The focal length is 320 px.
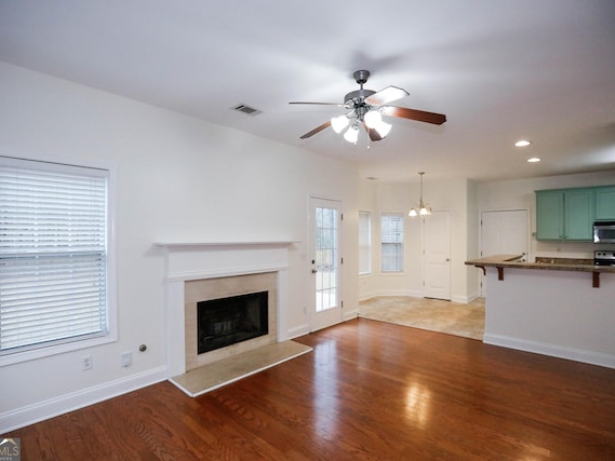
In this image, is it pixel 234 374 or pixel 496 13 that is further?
pixel 234 374

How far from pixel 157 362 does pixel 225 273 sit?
114cm

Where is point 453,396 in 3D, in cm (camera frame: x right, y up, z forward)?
(136, -155, 299)

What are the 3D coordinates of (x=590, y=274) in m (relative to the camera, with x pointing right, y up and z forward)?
(3.38, -0.53, 3.89)

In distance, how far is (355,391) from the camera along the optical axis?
3.07m

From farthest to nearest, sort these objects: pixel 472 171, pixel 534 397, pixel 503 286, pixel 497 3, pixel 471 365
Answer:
pixel 472 171 > pixel 503 286 > pixel 471 365 > pixel 534 397 > pixel 497 3

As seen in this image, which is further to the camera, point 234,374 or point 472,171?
point 472,171

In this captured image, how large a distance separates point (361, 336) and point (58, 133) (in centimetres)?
435

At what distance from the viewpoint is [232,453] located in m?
2.18

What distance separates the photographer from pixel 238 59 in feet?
7.64

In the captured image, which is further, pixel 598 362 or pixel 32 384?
pixel 598 362

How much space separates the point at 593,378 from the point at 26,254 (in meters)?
5.55

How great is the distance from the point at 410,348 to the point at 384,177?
151 inches

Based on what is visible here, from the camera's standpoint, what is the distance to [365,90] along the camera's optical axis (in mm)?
2629

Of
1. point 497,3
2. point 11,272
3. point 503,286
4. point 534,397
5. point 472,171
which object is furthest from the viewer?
point 472,171

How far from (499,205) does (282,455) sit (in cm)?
722

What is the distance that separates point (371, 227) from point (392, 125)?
13.3ft

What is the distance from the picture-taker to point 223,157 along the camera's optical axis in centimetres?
378

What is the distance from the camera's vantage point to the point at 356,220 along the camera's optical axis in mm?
5779

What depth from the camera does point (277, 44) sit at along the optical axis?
2137 mm

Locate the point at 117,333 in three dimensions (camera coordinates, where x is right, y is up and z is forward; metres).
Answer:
(-1.79, -0.96, 2.90)

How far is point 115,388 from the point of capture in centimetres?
288

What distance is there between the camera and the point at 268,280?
4277 mm
